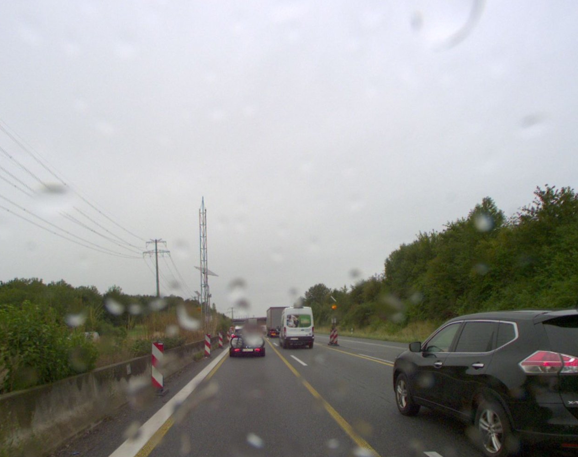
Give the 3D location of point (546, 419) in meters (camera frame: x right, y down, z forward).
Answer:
(2.27, 1.67, 3.95)

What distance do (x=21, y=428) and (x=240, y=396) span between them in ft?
17.6

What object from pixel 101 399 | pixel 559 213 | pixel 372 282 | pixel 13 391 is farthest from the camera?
pixel 372 282

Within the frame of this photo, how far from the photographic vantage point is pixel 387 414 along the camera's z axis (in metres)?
7.37

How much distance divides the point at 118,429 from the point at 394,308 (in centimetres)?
5411

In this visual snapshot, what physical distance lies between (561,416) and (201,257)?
35523mm

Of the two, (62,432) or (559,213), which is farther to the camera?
(559,213)

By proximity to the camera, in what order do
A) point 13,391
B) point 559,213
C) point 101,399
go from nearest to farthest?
point 13,391, point 101,399, point 559,213

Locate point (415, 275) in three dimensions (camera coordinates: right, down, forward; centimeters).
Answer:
(1593, 619, 5945)

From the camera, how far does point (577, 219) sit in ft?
104

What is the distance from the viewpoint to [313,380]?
11792 millimetres

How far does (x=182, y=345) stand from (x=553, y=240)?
2643 cm

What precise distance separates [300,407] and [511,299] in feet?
91.7

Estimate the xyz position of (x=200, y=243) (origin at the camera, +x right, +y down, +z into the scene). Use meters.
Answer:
(-7.65, 1.32, 38.20)

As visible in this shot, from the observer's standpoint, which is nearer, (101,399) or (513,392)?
(513,392)

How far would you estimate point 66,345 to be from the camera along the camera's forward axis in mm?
6245

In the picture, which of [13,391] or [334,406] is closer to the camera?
[13,391]

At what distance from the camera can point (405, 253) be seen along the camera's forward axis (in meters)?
61.3

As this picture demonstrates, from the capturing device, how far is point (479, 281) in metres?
37.0

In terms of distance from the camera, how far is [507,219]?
38880 mm

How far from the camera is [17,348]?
5448mm

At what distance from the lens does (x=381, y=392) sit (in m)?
9.68

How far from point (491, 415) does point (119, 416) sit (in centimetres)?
566
